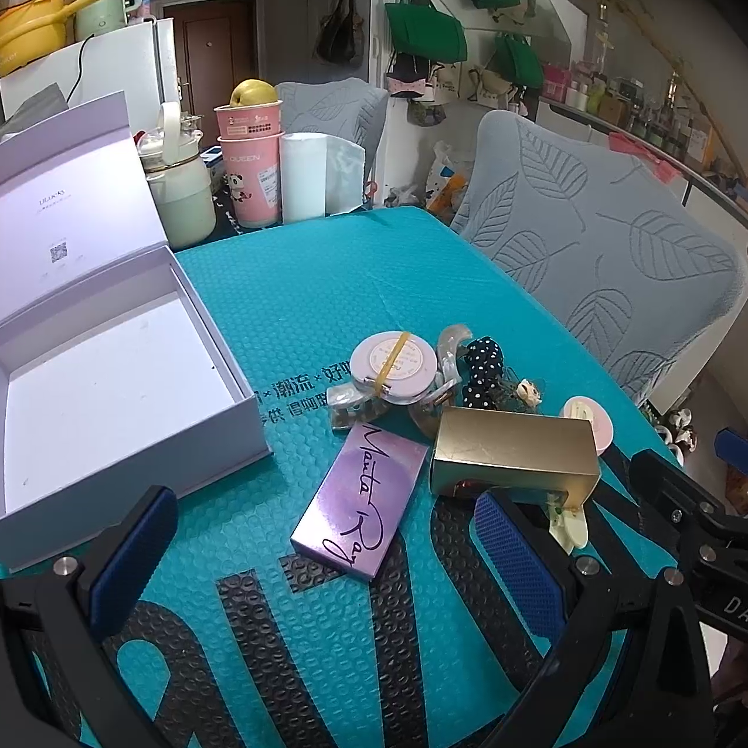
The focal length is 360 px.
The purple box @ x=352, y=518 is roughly 0.049 m across.
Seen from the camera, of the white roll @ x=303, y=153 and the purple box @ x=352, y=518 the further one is the white roll.
